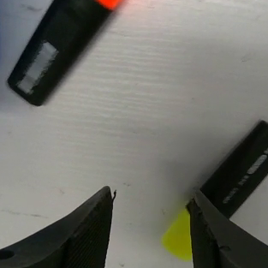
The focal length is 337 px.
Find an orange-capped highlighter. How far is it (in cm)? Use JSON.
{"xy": [79, 24], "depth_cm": 17.2}
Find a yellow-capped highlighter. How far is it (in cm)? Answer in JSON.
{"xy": [237, 180], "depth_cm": 19.9}
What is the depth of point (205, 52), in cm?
18.5
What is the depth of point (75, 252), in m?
0.088
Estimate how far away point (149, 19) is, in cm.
18.1
